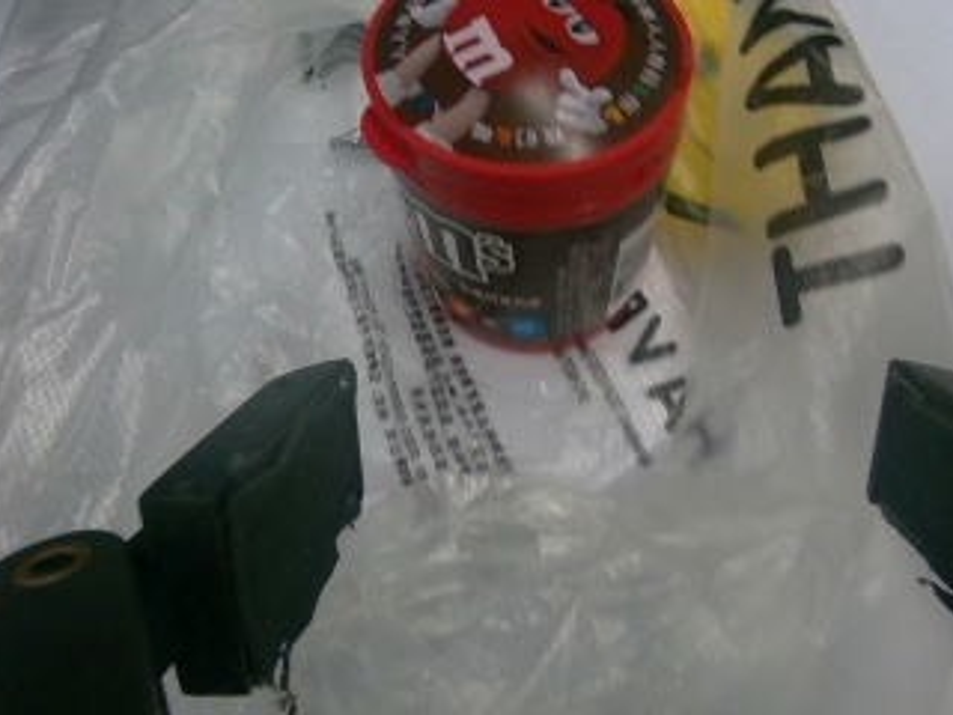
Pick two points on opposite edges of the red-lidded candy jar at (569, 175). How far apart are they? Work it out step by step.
Actual size ≈ 5.2 cm
Edges: (397, 175), (665, 175)
Size in the image = 665 - 397 = 268 px
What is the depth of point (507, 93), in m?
0.12
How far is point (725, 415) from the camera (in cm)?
15.5
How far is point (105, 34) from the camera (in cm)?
15.5
